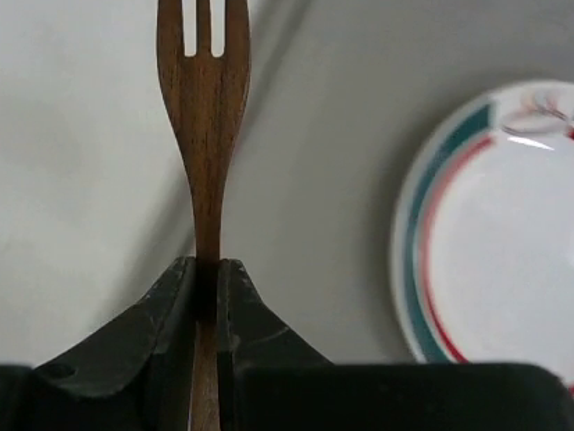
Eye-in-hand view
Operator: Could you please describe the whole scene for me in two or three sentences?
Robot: A dark gripper is holding a brown, wooden-looking fork above a pale grey surface. To the right, partly out of view, is a white plate with teal and red bands near its rim.
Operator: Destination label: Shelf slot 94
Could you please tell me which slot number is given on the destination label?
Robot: Slot 94
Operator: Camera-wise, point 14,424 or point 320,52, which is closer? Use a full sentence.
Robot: Comparing point 14,424 and point 320,52, the smaller distance from the camera belongs to point 14,424.
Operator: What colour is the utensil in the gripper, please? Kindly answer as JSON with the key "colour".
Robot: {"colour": "brown"}
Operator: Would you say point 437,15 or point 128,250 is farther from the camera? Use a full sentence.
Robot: In terms of distance to the camera, between point 437,15 and point 128,250 the larger belongs to point 437,15.
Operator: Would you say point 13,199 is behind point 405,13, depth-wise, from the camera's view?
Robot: No
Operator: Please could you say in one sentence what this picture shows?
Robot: The picture shows a gripper holding a brown fork over a light grey surface, with part of a white plate with coloured bands on the right.
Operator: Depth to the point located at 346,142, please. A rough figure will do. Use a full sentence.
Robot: The camera is separated from the point located at 346,142 by 297 mm.
